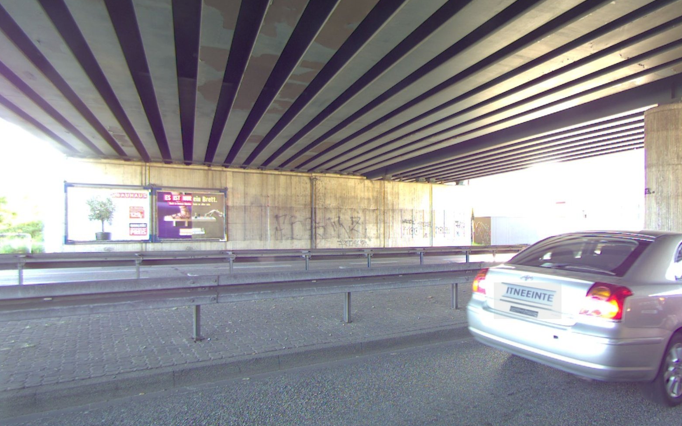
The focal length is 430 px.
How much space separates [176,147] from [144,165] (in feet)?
9.83

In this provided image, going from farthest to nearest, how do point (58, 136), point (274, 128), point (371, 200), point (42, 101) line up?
point (371, 200) → point (58, 136) → point (274, 128) → point (42, 101)

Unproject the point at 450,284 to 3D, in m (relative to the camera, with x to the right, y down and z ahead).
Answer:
(1.77, 1.11, 6.82)

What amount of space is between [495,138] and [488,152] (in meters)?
3.70

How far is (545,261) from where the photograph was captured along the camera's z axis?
147 inches

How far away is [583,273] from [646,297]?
483 millimetres

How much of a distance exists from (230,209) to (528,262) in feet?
75.0

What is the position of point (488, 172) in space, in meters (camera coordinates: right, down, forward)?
(10.77, -2.84, 31.00)

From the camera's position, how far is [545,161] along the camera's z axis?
84.3 ft

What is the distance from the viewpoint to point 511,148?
2151 centimetres

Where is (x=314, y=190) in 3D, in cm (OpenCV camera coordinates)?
(-171, -136, 2789)

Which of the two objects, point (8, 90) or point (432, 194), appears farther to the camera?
point (432, 194)

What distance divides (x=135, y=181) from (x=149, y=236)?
2844mm

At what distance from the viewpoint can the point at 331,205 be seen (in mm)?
28440

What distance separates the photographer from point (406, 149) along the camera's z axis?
894 inches

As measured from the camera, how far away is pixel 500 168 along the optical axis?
29.7m

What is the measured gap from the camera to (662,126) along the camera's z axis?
1183 centimetres

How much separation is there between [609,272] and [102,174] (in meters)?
23.9

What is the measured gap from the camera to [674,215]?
459 inches

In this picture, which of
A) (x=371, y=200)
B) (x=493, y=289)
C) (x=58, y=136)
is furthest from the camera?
(x=371, y=200)

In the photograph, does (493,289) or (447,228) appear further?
(447,228)

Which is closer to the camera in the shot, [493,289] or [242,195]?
[493,289]

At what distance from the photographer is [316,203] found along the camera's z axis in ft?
91.4
